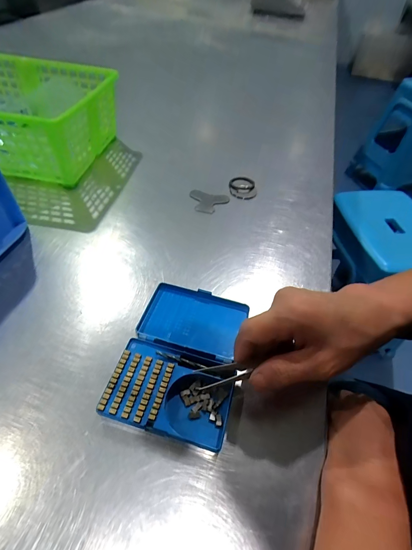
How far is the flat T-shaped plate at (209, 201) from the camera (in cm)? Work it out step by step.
Edges: (189, 194), (229, 201)
True span ~ 6.2 cm
Span in pixels = sqrt((229 - 189)**2 + (201 - 194)**2) = 41 px
Focal length ~ 290 px
Distance = focal length * true span / span in pixels = 290 * 6.2 / 41 = 43.9 cm
